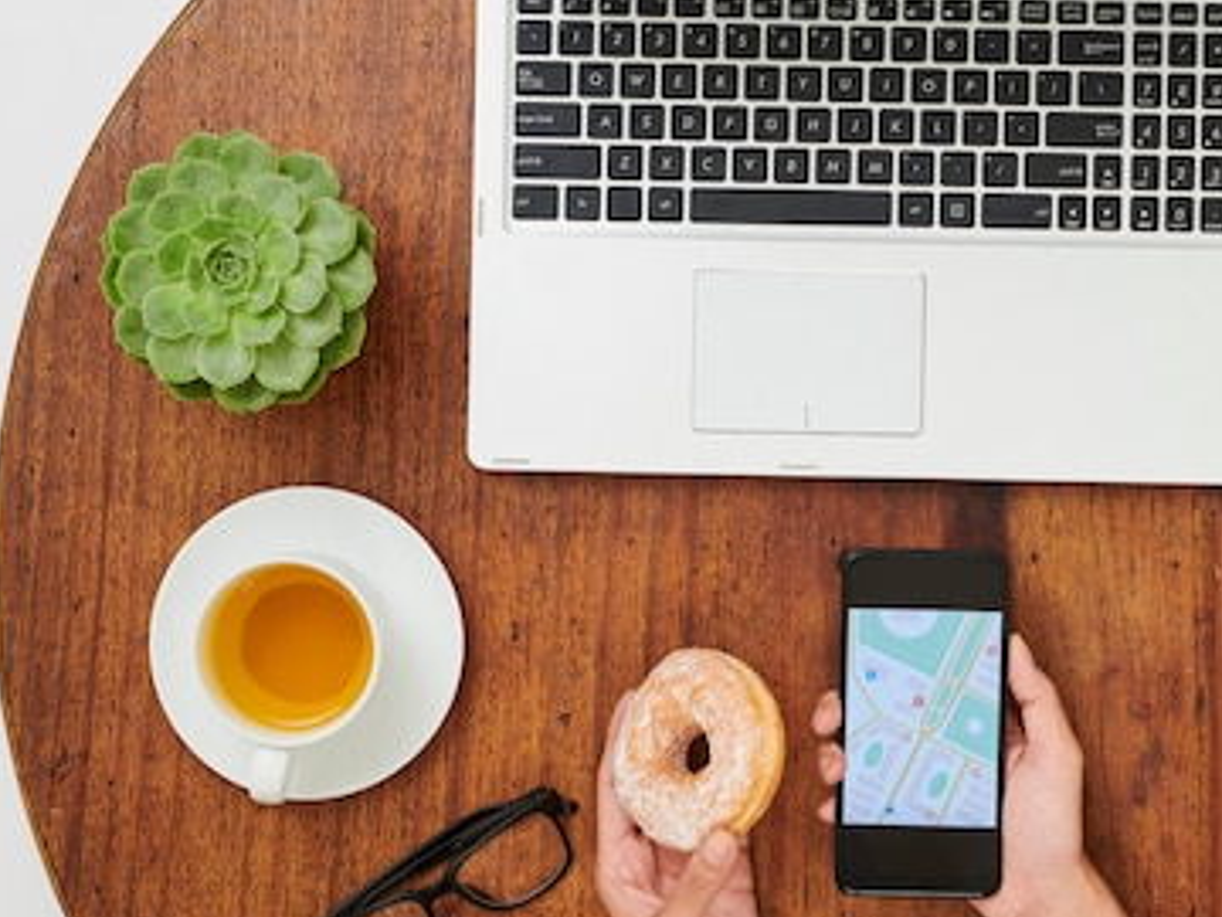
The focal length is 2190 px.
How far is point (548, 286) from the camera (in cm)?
98.0
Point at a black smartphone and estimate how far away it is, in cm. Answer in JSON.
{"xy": [921, 721], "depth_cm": 97.9}
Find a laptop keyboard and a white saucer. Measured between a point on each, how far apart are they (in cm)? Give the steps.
Laptop keyboard: pixel (891, 110), depth ≈ 98.2 cm
White saucer: pixel (395, 602), depth ≈ 98.2 cm
Difference in the image plane ≈ 31.4 cm
Depth difference = 98.2 − 98.2 = 0.0 cm
Straight-line distance = √(difference in the image plane² + depth difference²) = √(31.4² + 0.0²) = 31.4 cm
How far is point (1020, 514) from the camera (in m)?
0.994
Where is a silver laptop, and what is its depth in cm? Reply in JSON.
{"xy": [891, 171], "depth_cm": 98.1}
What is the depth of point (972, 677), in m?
0.978
